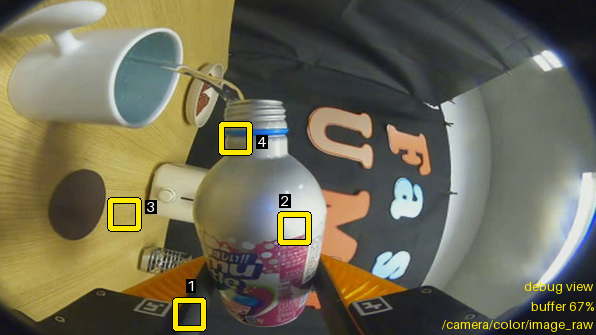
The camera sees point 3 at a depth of 28.3 cm.
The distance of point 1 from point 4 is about 9.3 cm.
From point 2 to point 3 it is 33.4 cm.
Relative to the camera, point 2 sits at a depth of 9.5 cm.
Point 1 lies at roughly 7.1 cm from the camera.
